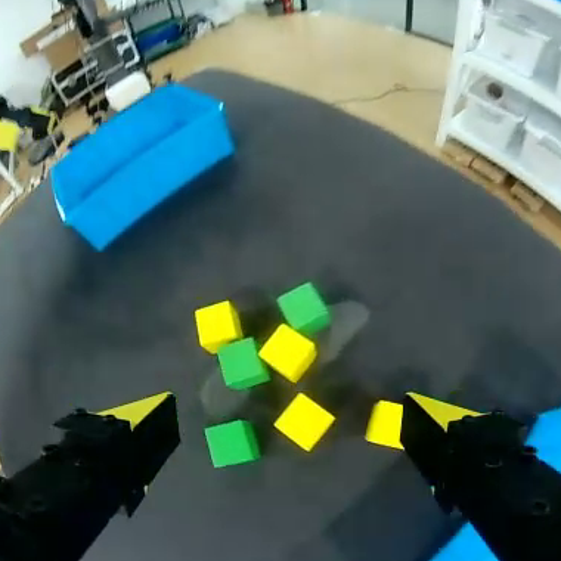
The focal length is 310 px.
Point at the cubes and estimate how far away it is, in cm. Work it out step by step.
Pixel: (288, 352)
Edge pixels: (269, 337), (307, 367)
Size in pixels = √((307 - 269)² + (367 - 337)²) = 48 px
Actual size ≈ 3.6 cm
Distance from the camera = focal length × actual size / size in pixels = 310 × 3.6 / 48 = 23.2 cm
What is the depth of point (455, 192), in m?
0.310
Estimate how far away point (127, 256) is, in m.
0.319
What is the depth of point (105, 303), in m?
0.295
